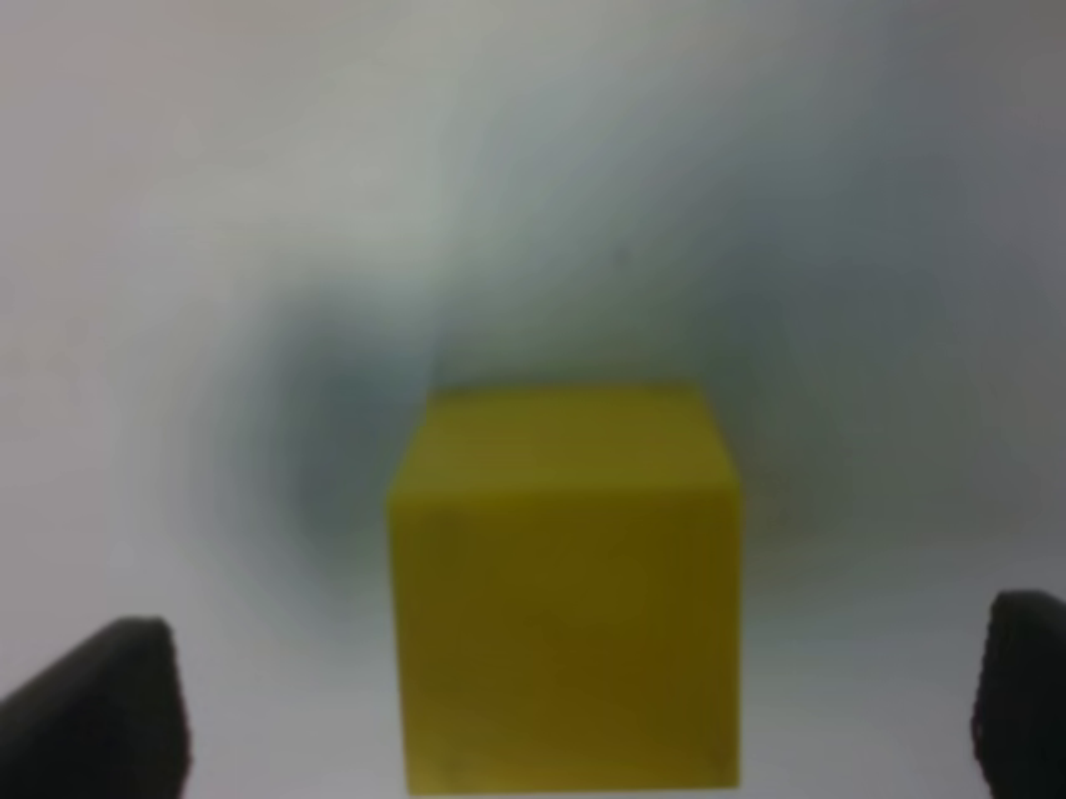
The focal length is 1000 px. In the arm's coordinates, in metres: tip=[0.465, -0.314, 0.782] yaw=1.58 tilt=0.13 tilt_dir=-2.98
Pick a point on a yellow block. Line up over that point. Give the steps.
Yellow block: at (563, 520)
Spot straight below the gripper: (568, 663)
Offset right in the image ≈ -0.001 m
Offset up in the image ≈ 0.019 m
Image right, in the arm's axes = (cos(yaw), sin(yaw)) = (cos(1.58), sin(1.58)) = (-0.009, 1.000)
Image up, in the arm's axes = (-sin(yaw), cos(yaw)) = (-1.000, -0.009)
Move = offset right · image right + offset up · image up = -0.001 · (-0.009, 1.000) + 0.019 · (-1.000, -0.009) = (-0.019, -0.001) m
New position = tip + move = (0.465, -0.314) + (-0.019, -0.001) = (0.446, -0.315) m
Distance to move = √((-0.019)² + (-0.001)²) = 0.019 m
Lined up already (within 0.02 m)? 0.019 < 0.02, so yes
